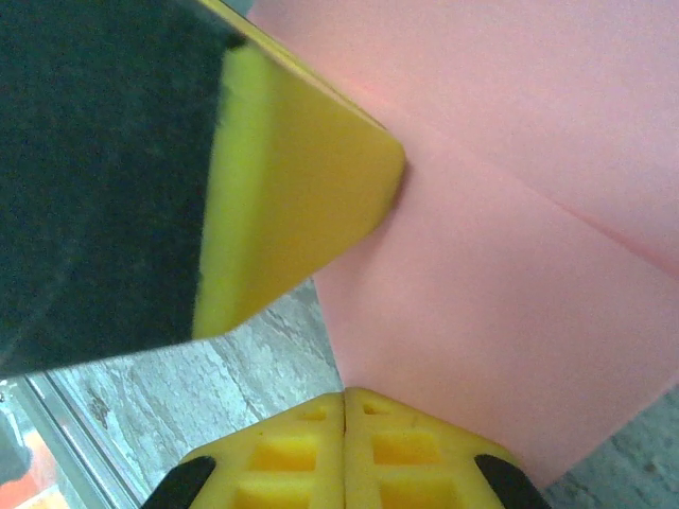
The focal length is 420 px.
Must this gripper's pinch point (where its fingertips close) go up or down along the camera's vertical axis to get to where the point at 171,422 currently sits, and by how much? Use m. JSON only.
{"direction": "down", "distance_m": 0.026}

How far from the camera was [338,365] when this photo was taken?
9.6 cm

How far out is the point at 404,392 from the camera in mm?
87

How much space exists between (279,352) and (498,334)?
57 mm

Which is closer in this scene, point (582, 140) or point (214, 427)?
point (582, 140)

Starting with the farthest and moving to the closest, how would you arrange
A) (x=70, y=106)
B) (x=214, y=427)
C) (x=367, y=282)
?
(x=214, y=427) > (x=367, y=282) > (x=70, y=106)

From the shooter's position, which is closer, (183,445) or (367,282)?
(367,282)

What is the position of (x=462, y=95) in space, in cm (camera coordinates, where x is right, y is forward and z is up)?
(2.0, 6.7, 2.6)

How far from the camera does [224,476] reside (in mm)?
60

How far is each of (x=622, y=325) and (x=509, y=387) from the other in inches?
0.85

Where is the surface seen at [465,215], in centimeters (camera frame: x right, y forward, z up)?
(2.1, 7.1, 0.7)

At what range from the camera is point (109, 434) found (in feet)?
0.624

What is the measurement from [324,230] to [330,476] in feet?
0.116

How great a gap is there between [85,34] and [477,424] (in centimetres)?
8.3

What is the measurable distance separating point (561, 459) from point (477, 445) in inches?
0.66

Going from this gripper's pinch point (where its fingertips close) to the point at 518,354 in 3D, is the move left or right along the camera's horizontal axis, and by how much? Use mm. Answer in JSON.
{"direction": "right", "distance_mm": 30}

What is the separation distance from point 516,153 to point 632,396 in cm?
4.1

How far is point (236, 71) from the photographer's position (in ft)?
0.125

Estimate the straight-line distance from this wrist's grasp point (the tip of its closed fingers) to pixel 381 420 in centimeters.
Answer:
1.9

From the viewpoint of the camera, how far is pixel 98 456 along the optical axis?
0.207 m

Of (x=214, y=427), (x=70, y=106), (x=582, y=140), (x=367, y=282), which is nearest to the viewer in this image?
(x=70, y=106)

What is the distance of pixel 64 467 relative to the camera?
243 millimetres

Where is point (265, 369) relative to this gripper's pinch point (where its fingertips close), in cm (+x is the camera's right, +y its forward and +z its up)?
(-2.1, 1.9, 0.4)

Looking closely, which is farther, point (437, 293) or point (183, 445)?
point (183, 445)

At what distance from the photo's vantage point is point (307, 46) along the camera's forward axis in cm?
8.2

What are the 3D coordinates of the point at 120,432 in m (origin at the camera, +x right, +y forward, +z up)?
(-0.098, 0.183, -0.079)

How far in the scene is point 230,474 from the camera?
6.0cm
